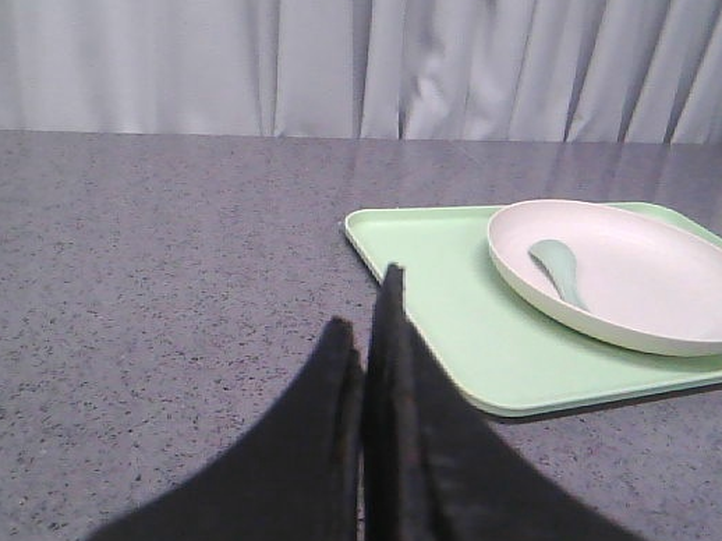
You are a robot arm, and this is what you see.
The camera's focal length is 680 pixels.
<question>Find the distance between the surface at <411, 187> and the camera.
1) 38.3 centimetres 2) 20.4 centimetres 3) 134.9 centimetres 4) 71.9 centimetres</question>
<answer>4</answer>
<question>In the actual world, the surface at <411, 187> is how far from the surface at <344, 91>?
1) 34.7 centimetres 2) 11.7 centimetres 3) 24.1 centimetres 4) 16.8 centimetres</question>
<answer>4</answer>
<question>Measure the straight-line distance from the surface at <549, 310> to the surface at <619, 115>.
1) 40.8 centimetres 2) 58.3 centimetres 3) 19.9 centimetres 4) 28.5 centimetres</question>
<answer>2</answer>
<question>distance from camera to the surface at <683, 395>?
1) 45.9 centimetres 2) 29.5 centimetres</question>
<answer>1</answer>
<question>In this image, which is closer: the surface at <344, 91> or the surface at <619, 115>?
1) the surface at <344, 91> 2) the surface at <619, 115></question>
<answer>1</answer>
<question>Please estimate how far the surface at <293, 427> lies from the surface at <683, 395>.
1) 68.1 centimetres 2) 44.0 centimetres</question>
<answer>2</answer>
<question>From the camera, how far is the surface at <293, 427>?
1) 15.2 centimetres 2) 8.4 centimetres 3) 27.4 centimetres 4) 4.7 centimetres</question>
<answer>2</answer>
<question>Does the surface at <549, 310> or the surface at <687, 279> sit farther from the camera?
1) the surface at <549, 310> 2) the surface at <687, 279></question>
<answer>2</answer>
